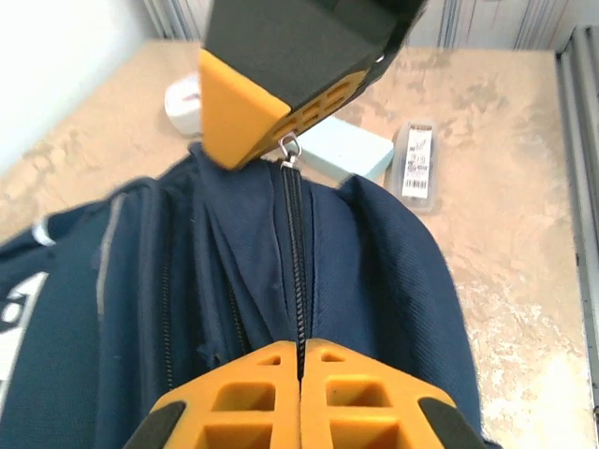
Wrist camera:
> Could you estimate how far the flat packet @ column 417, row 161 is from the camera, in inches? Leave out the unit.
15.5
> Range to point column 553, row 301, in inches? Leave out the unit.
11.8
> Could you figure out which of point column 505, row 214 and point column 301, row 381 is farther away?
point column 505, row 214
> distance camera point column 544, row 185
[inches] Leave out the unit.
14.7
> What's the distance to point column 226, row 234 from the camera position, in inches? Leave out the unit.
4.8
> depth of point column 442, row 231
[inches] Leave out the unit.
14.0
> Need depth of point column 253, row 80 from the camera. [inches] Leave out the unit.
4.3
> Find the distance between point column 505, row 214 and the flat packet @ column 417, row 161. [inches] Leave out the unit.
4.0
